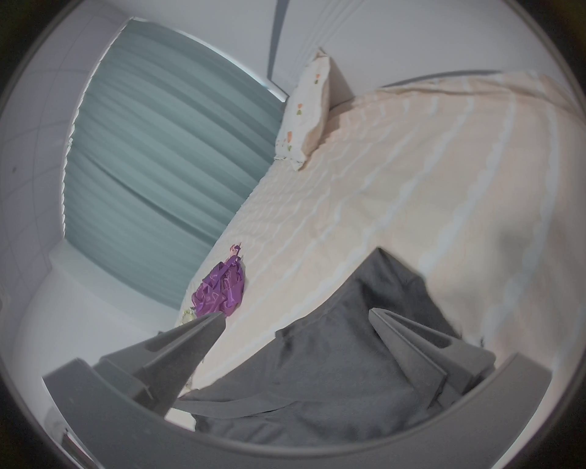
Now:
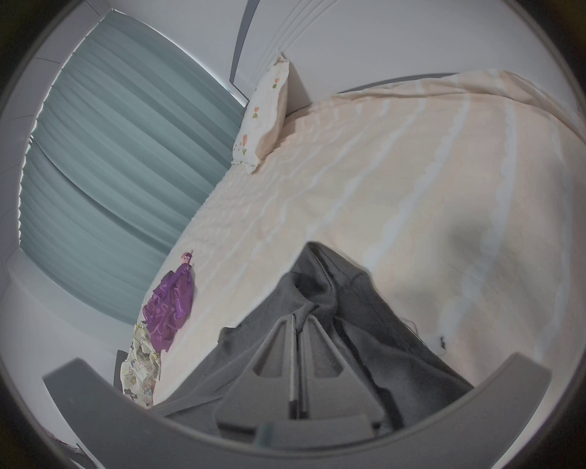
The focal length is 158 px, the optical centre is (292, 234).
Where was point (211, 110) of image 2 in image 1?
[250, 108]
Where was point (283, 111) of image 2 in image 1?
[327, 106]
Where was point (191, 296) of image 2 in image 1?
[242, 287]
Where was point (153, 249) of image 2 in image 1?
[198, 239]
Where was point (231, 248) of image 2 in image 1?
[283, 243]
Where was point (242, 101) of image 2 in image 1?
[280, 97]
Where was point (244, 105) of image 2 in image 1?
[284, 101]
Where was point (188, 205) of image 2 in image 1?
[232, 198]
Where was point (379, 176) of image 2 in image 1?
[434, 181]
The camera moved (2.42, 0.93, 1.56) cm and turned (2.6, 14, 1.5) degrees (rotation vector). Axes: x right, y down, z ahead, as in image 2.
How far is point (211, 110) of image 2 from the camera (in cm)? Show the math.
Match in image 1: (250, 108)
Lens distortion: too large to triangulate
Depth: about 105.8 cm
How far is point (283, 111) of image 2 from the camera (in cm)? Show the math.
Match in image 1: (327, 106)
Lens distortion: too large to triangulate
Depth: about 47.3 cm
